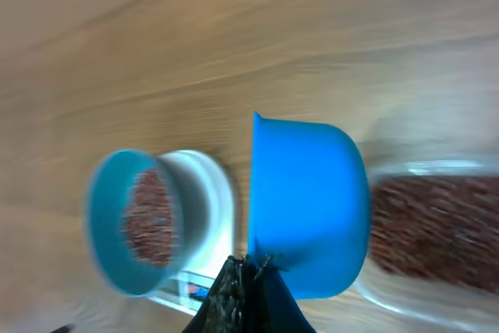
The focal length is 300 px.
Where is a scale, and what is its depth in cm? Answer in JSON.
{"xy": [200, 178], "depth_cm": 36.1}
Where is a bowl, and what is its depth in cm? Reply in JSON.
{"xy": [133, 277], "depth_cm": 36.2}
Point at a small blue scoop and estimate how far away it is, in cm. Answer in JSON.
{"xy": [310, 213], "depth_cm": 10.4}
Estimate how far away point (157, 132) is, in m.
0.460
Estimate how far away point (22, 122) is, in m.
0.688
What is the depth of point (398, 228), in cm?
25.5
